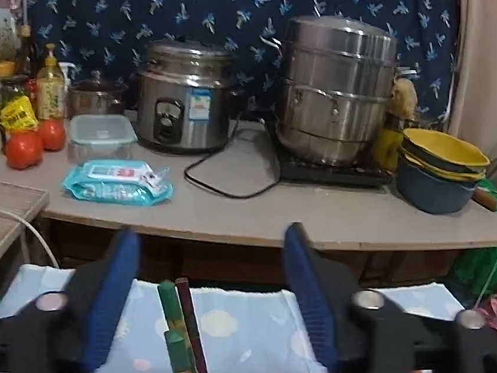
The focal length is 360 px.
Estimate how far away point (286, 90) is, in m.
0.821
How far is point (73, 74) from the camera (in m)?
1.110
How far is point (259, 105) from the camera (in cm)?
116.3
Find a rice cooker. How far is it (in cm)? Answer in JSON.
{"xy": [185, 114], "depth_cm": 83.6}
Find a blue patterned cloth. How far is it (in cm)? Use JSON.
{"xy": [244, 319], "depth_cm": 42.6}
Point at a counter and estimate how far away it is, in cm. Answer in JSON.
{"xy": [326, 220], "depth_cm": 65.7}
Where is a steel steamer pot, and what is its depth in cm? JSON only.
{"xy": [337, 91], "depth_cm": 73.6}
